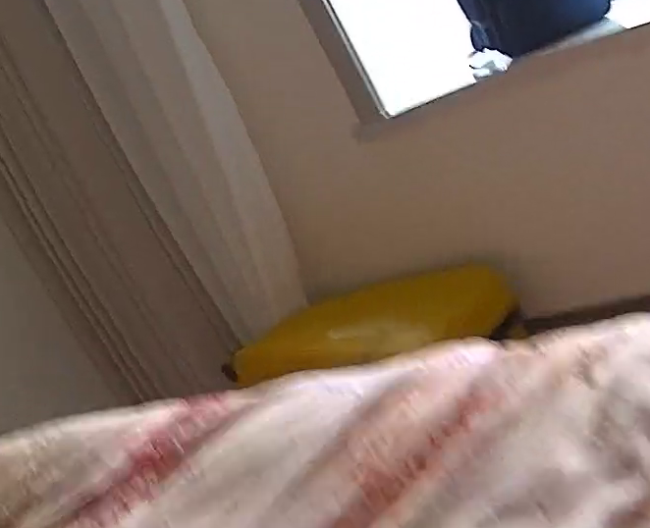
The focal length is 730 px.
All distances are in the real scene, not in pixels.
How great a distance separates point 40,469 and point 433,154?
1215 mm

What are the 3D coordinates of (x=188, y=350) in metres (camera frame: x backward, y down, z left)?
(-2.238, 0.258, 0.425)

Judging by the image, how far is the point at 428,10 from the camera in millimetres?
1978

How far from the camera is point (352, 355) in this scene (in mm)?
1590

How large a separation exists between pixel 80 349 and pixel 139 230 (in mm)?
603

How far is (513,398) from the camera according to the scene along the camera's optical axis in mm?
378

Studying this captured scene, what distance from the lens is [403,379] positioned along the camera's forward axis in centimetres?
46.2

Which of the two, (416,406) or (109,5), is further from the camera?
(109,5)

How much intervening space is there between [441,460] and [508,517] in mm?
63

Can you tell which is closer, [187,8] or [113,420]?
[113,420]

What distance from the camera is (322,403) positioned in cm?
49.0

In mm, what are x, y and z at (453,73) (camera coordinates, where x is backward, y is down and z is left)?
(-1776, -481, -305)

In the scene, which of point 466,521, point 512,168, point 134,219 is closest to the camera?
point 466,521

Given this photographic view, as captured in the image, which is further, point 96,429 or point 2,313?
point 2,313

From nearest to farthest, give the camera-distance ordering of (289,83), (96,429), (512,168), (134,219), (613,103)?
(96,429) < (613,103) < (512,168) < (289,83) < (134,219)

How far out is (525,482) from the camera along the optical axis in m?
0.327

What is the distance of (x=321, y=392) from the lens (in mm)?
514

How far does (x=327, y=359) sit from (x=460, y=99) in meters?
0.651

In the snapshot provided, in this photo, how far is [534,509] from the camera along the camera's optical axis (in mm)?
309

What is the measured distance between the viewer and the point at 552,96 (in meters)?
1.471

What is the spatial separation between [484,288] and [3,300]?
158.0cm

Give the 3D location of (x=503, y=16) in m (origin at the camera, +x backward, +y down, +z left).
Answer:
(-1.553, -0.564, -0.378)

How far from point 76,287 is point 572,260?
5.097ft
